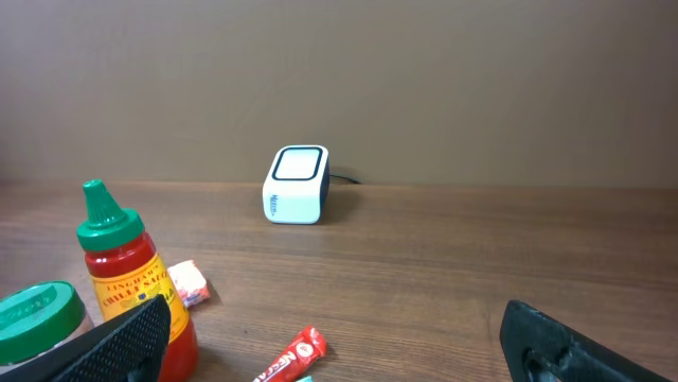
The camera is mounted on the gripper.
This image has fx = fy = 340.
Using camera axes x right, y down, z forward, what displacement in cm would take the gripper's fingertips to the bottle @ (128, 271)? -> (-14.7, 2.3, 14.8)
vector from the fingertips to the red packet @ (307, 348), camera axes (x right, y down, z forward), in cm? -> (-2.4, 10.3, 20.2)
